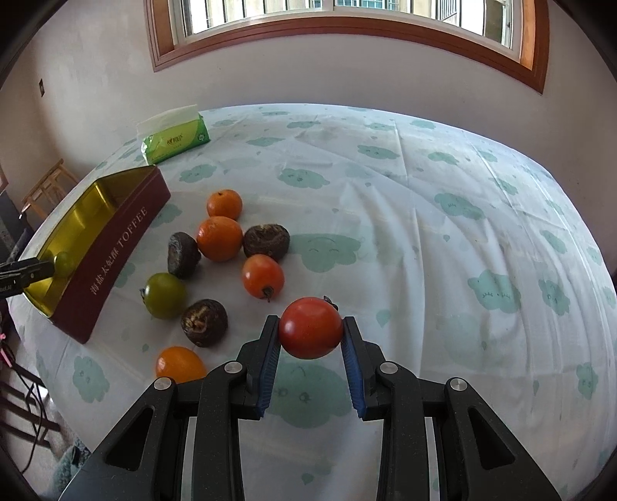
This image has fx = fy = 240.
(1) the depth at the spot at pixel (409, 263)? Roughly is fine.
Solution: It's 8 in away.
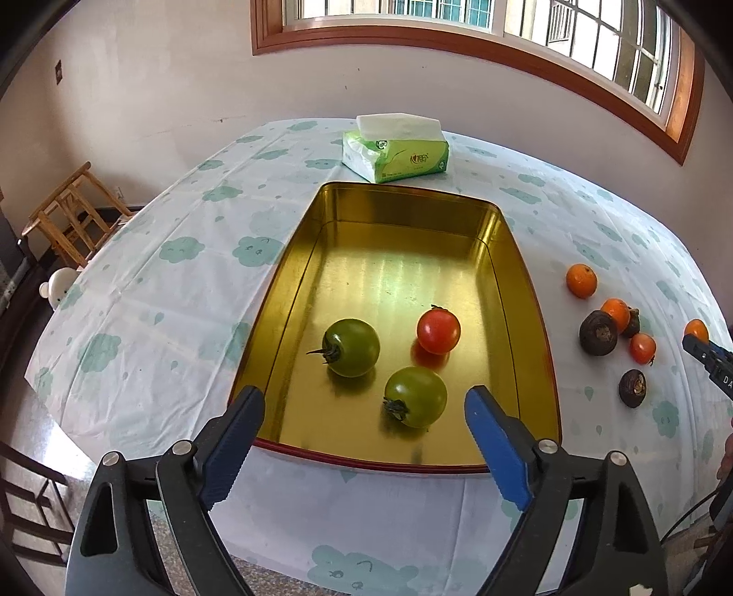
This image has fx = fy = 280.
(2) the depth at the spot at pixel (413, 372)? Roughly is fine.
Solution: It's 6 in away.
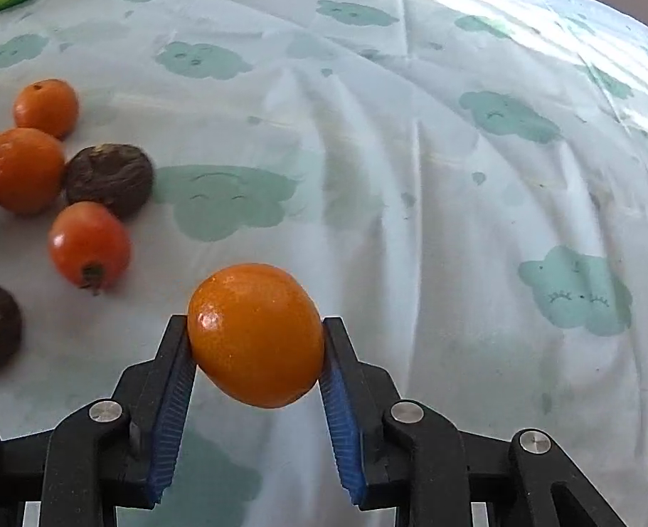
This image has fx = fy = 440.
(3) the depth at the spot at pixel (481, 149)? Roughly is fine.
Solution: It's 9 in away.
